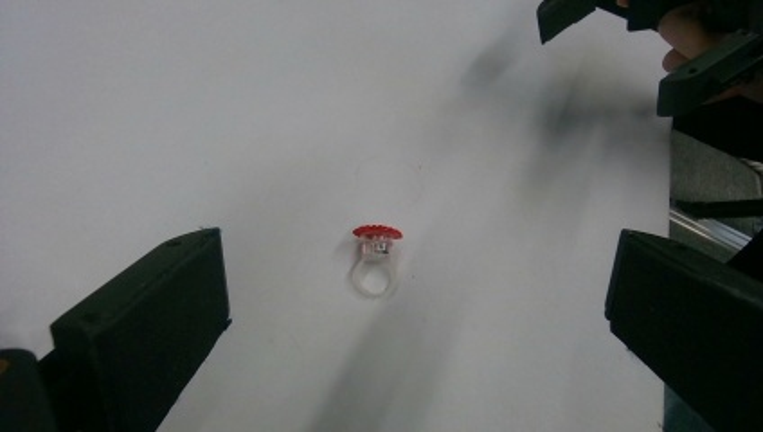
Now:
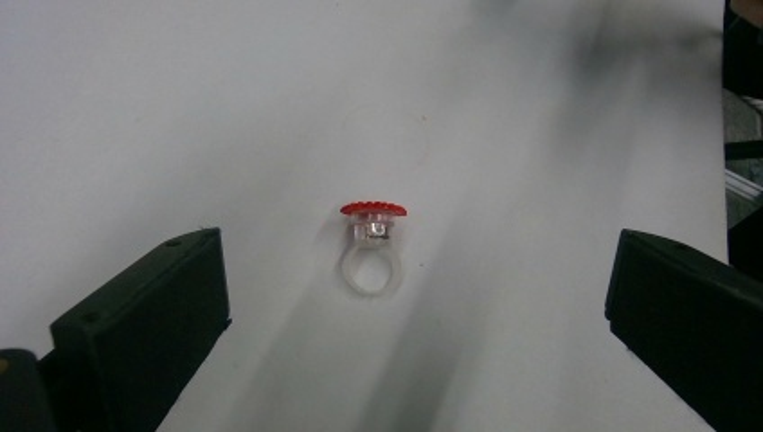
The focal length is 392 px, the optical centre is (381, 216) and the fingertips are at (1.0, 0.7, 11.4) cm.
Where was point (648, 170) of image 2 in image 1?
[602, 208]
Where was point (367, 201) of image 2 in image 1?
[372, 225]
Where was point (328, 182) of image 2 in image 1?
[342, 213]
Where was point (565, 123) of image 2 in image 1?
[533, 172]
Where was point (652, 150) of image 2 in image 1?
[605, 193]
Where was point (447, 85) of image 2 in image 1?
[438, 142]
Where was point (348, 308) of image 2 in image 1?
[355, 307]
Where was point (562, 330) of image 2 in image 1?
[525, 331]
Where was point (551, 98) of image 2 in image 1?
[522, 152]
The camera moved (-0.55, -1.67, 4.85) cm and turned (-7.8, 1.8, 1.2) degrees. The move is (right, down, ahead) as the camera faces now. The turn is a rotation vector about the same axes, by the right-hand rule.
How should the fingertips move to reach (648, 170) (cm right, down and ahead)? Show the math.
Same point in image 1: (602, 208)
Lens distortion: small
Corrected for the turn = (602, 208) rotated by (7.8, -1.8, -1.2) degrees = (588, 150)
Parallax in x = 588 - 648 = -60 px
Pixels from centre = 588 - 381 = 207 px
Depth = (focal length × move right - pixels from centre × move ahead) / parallax = (392 × (-0.55) - 207 × 4.85) / (-60) = (-215.6 - 1003.95) / (-60) = -1219.55 / (-60) = 20.3 cm
Right of the camera ≈ 14.0 cm
Down from the camera ≈ -2.4 cm
Offset = (right, down, depth) - fingertips = (14.0, -2.4, 20.3) - (1.0, 0.7, 11.4) = (13.0, -3.1, 8.9) cm
Would the fingertips close on that exact spot? no
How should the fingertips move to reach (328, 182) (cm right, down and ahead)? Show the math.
Same point in image 1: (342, 213)
Lens distortion: small
Corrected for the turn = (342, 213) rotated by (7.8, -1.8, -1.2) degrees = (328, 160)
Parallax in y = 160 - 182 = -22 px
Pixels from centre = 160 - 216 = -56 px
Depth = (focal length × move down - pixels from centre × move ahead) / parallax = (392 × (-1.67) - (-56) × 4.85) / (-22) = (-654.64 - (-271.6)) / (-22) = -383.04 / (-22) = 17.4 cm
Right of the camera = (x - centre x) × depth / focal length = (328 - 381) × 17.4 / 392 = -2.4 cm
Down from the camera = (y - centre y) × depth / focal length = (182 - 216) × 17.4 / 392 = -1.5 cm
Offset = (right, down, depth) - fingertips = (-2.4, -1.5, 17.4) - (1.0, 0.7, 11.4) = (-3.4, -2.2, 6.0) cm
Would the fingertips close on that exact spot? no
